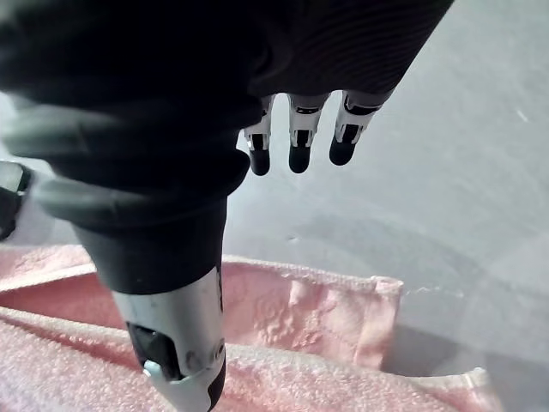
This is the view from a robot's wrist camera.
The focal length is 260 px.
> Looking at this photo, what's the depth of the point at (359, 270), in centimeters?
24 cm
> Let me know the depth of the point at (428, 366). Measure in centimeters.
23 cm
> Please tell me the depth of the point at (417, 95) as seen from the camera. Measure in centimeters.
31 cm
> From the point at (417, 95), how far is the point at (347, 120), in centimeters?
24 cm
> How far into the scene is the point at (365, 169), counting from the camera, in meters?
0.27 m
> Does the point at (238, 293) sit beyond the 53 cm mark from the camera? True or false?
false
